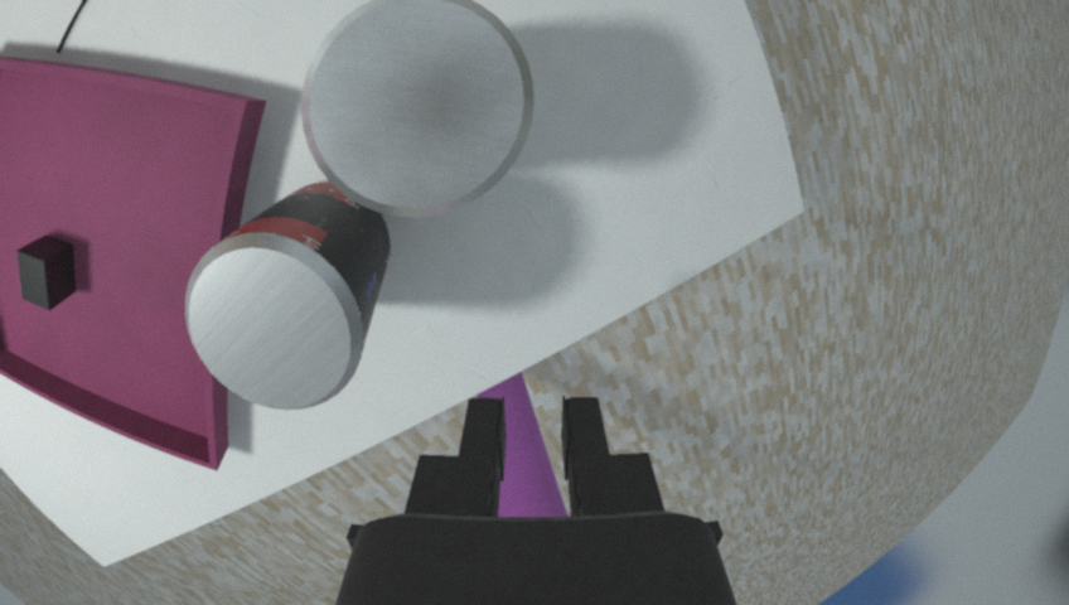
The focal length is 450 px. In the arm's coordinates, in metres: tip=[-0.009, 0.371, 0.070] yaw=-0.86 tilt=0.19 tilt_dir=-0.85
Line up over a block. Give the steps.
Block: pixel (47, 271)
Spot straight below the gripper: (493, 283)
Offset right in the image ≈ -0.300 m
Offset up in the image ≈ 0.055 m
Image right, in the arm's axes = (cos(yaw), sin(yaw)) = (cos(-0.86), sin(-0.86)) = (0.652, -0.758)
Image up, in the arm's axes = (-sin(yaw), cos(yaw)) = (0.758, 0.652)
Move = offset right × image right + offset up × image up = -0.300 × (0.652, -0.758) + 0.055 × (0.758, 0.652) = (-0.154, 0.263) m
New position = tip + move = (-0.009, 0.371) + (-0.154, 0.263) = (-0.163, 0.634) m
Length of the move = √((-0.154)² + 0.263²) = 0.305 m
Already lined up (within 0.02 m)? 0.305 ≥ 0.02, so no
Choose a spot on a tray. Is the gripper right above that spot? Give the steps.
Tray: pixel (124, 238)
Spot straight below the gripper: (493, 283)
Offset right in the image ≈ -0.243 m
Offset up in the image ≈ 0.058 m
Image right, in the arm's axes = (cos(yaw), sin(yaw)) = (cos(-0.86), sin(-0.86)) = (0.652, -0.758)
Image up, in the arm's axes = (-sin(yaw), cos(yaw)) = (0.758, 0.652)
Move = offset right × image right + offset up × image up = -0.243 × (0.652, -0.758) + 0.058 × (0.758, 0.652) = (-0.114, 0.222) m
New position = tip + move = (-0.009, 0.371) + (-0.114, 0.222) = (-0.123, 0.593) m
Length of the move = √((-0.114)² + 0.222²) = 0.250 m
Lined up (within 0.02 m)? 0.250 ≥ 0.02, so no
